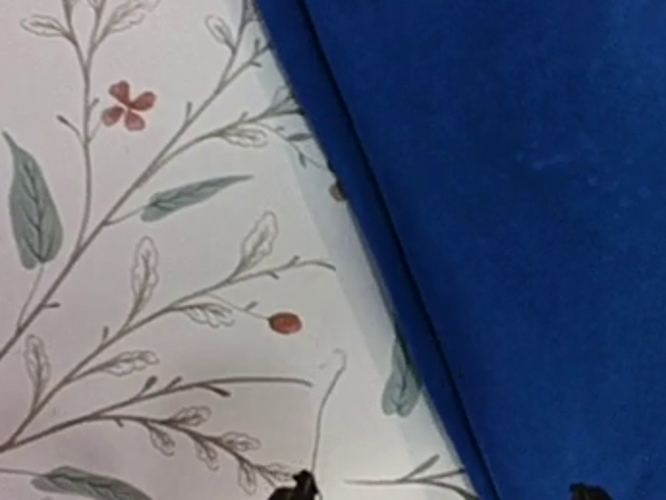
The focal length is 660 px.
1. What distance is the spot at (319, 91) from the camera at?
17.2 centimetres
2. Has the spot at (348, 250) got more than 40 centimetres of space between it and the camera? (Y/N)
N
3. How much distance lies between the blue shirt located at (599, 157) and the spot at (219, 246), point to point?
11.0 centimetres
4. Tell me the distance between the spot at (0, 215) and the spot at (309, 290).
8.2 centimetres
